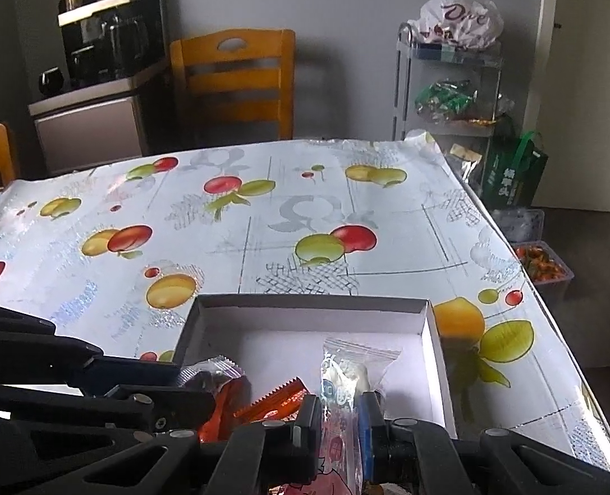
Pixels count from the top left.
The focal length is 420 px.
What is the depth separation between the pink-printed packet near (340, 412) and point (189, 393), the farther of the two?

around 32 millimetres

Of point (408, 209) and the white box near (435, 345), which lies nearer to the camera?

the white box near (435, 345)

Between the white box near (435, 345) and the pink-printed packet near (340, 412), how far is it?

around 180 millimetres

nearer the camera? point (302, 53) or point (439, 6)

point (439, 6)

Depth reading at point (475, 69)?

around 1292 millimetres

